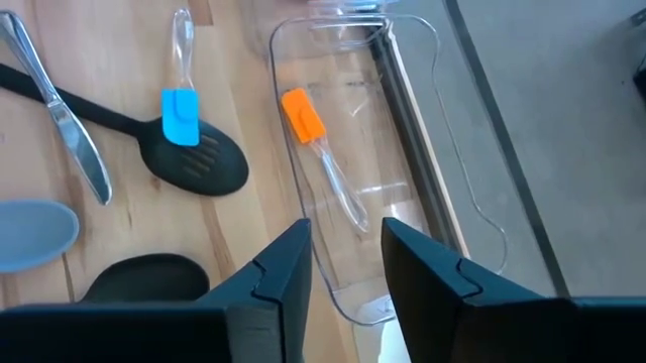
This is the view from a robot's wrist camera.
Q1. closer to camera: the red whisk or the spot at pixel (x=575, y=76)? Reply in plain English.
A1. This photo doesn't show any red whisk.

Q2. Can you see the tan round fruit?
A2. no

